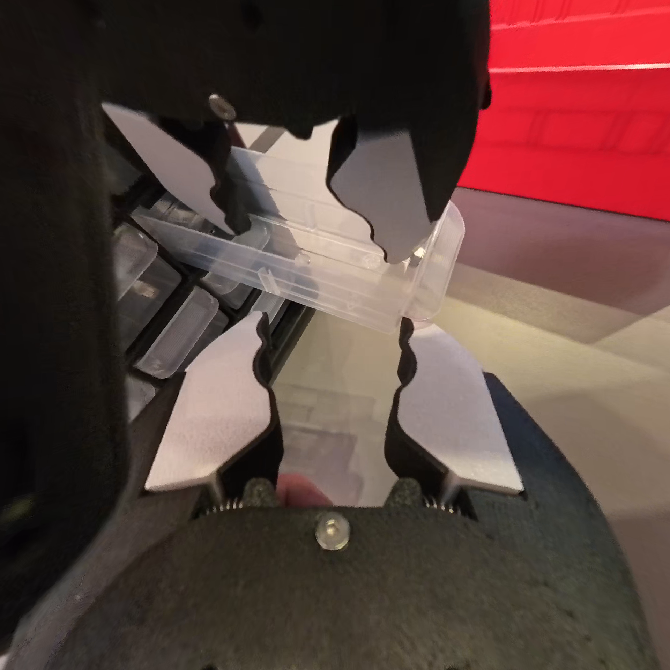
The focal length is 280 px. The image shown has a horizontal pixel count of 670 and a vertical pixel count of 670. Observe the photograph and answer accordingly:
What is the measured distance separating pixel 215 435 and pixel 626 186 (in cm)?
31.2

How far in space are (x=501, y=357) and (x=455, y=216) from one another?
0.414ft

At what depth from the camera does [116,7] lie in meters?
0.048

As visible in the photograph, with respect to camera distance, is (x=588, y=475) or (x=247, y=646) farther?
(x=588, y=475)

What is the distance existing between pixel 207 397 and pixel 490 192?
0.316 meters

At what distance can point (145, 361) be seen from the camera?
0.497ft

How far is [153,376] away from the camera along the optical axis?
0.520 ft

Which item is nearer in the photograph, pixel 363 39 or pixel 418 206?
pixel 363 39

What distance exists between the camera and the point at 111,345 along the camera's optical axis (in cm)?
3.8

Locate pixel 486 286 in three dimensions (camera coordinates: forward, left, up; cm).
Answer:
(23.2, -12.5, 4.0)

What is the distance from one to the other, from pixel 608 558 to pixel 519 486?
0.60 inches

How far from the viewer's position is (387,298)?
0.370 ft

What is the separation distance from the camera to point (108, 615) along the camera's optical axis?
1.57 inches

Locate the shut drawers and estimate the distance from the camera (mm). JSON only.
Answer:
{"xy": [181, 326], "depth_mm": 161}

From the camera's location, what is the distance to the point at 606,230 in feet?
0.740

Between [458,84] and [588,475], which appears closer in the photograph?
[458,84]

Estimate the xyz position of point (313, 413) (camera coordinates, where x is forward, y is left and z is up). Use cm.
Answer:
(22.3, 1.7, -6.2)

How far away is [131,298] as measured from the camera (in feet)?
0.462
